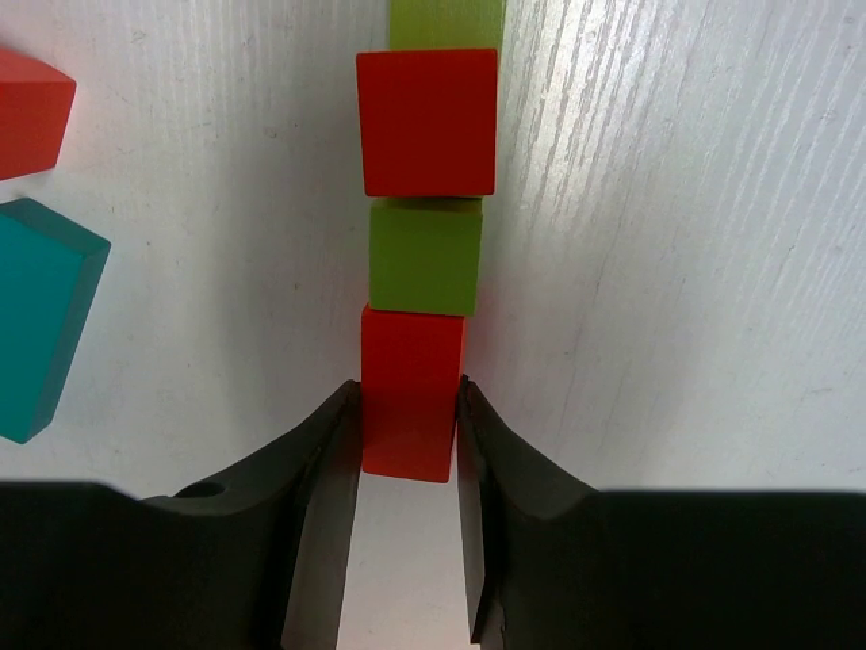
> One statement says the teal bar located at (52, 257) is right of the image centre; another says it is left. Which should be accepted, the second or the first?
the second
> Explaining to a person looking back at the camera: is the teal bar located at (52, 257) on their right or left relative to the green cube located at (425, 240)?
right
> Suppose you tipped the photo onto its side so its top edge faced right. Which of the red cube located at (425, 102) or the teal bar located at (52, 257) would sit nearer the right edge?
the red cube
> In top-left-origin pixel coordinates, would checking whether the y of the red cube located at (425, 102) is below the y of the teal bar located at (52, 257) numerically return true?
yes
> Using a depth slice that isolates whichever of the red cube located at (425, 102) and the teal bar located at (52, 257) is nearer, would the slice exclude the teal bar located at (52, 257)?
yes
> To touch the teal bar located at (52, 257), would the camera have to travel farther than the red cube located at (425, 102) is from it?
yes
